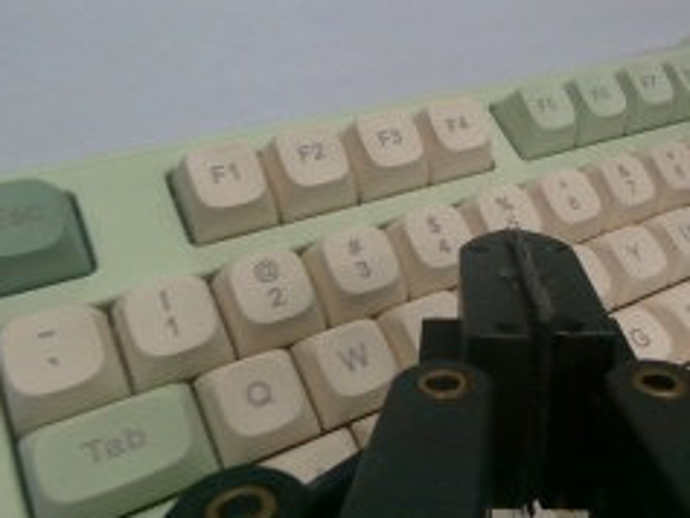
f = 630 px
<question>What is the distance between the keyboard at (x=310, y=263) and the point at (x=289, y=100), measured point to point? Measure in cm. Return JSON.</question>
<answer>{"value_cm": 9.1}</answer>
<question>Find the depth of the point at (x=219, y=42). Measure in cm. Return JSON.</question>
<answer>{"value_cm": 21.6}</answer>
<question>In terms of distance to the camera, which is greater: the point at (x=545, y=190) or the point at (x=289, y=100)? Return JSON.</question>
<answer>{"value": "point at (x=289, y=100)"}</answer>
